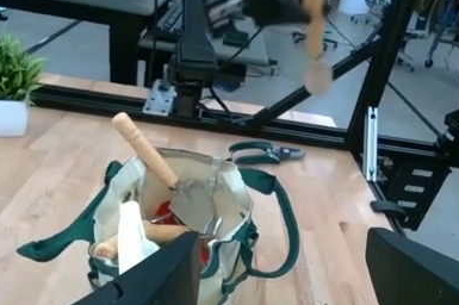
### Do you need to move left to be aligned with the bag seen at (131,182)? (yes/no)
Yes.

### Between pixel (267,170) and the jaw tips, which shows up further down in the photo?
The jaw tips.

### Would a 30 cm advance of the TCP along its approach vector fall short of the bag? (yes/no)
No.

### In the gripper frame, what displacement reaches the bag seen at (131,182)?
12.2 cm to the left, then 8.1 cm down, then 25.6 cm forward.

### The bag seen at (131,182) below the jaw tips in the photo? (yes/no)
No.

